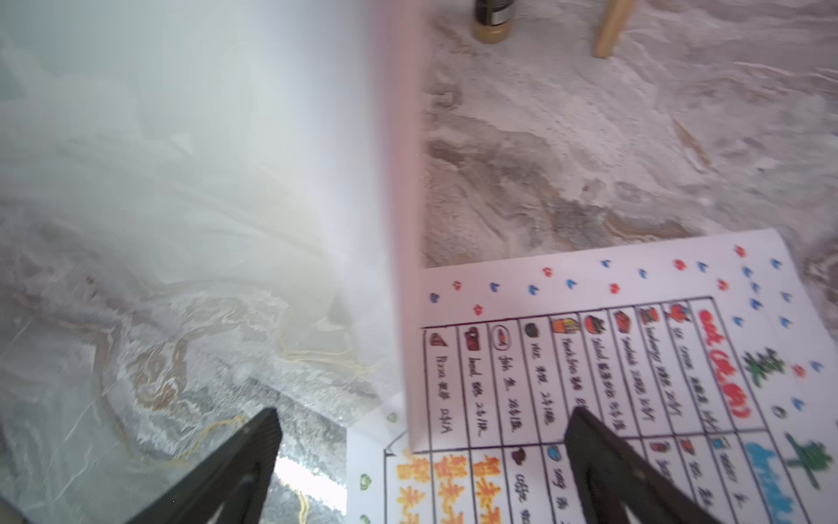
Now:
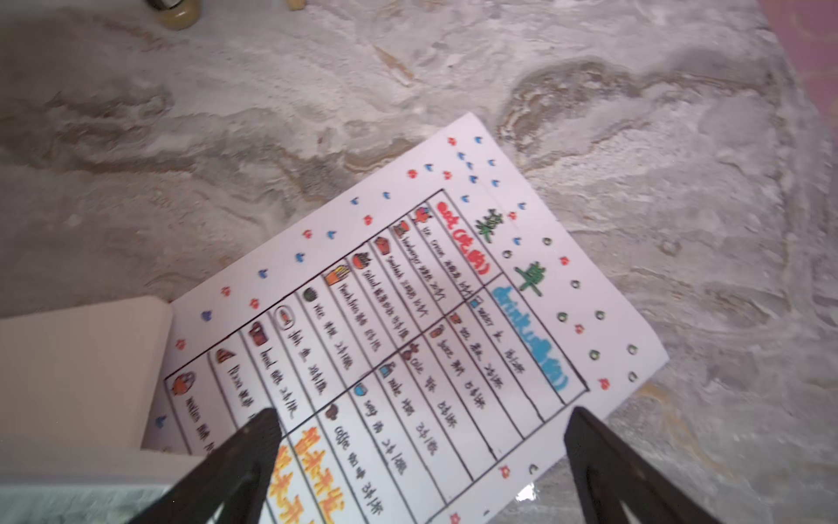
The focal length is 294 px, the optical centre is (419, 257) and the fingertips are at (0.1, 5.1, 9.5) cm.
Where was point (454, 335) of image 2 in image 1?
[680, 463]
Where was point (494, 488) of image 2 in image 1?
out of view
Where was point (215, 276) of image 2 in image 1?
[452, 267]
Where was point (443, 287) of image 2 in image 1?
[681, 403]
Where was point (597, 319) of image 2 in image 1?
out of view
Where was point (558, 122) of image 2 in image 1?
out of view
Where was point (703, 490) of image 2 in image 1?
out of view
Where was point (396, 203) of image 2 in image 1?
[651, 287]
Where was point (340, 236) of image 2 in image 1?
[579, 290]
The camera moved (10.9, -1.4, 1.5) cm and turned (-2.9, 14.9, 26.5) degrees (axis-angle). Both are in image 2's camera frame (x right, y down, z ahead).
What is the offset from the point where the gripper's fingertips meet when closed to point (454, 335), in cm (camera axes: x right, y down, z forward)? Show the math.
Match in image 1: (680, 463)
Lens distortion: small
Without the rotation = (680, 463) rotated by (2.9, -14.9, -26.5) degrees = (610, 313)
Disparity in x = 610 - 454 = 156 px
Pixels from centre = 610 - 419 = 191 px
Depth = (focal length * move right - pixels from centre * move ahead) / disparity = (294 * 10.9 - 191 * 1.5) / 156 = (3204.6 - 286.5) / 156 = 2918.1 / 156 = 18.7 cm
Right of the camera: about 2.2 cm
Down from the camera: about 4.6 cm
Offset = (right, down, depth) - fingertips = (2.2, 4.6, 18.7) - (0.1, 5.1, 9.5) = (2.1, -0.5, 9.2) cm
Between the fingers? no
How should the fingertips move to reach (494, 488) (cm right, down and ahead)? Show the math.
Match in image 1: out of view, so can't triangulate
Estimated depth: about 17.1 cm
Right of the camera: about 4.4 cm
Down from the camera: about 12.5 cm
Offset = (right, down, depth) - fingertips = (4.4, 12.5, 17.1) - (0.1, 5.1, 9.5) = (4.3, 7.4, 7.6) cm
Between the fingers? no
